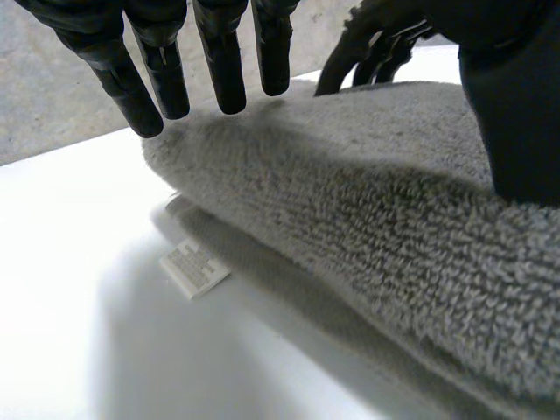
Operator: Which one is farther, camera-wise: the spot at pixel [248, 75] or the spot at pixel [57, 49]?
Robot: the spot at pixel [248, 75]
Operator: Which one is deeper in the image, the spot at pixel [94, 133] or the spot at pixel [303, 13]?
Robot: the spot at pixel [303, 13]
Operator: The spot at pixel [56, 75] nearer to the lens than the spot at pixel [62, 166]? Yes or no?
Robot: no
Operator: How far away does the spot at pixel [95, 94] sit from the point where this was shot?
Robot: ~55.4 centimetres
